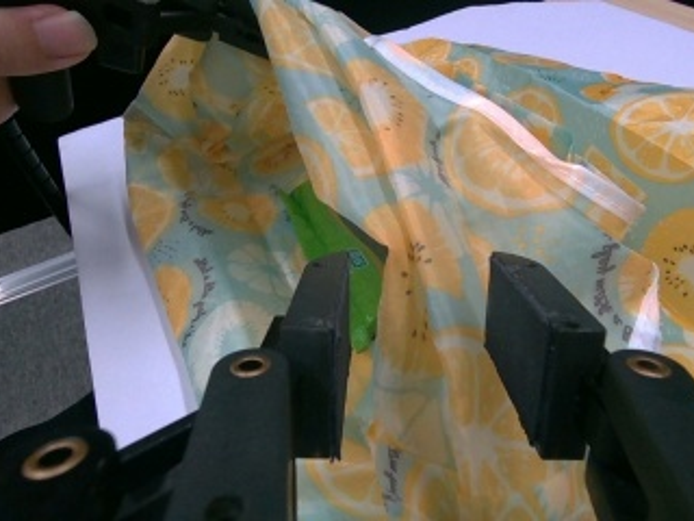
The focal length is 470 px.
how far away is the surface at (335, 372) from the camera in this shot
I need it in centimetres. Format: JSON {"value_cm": 7.8}
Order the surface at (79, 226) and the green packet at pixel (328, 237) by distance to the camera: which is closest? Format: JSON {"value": "green packet at pixel (328, 237)"}
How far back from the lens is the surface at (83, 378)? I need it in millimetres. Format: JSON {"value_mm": 1071}
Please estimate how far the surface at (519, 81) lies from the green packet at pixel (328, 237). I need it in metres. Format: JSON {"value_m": 0.127}
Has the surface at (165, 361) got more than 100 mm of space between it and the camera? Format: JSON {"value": true}
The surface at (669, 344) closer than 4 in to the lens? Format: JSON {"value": false}
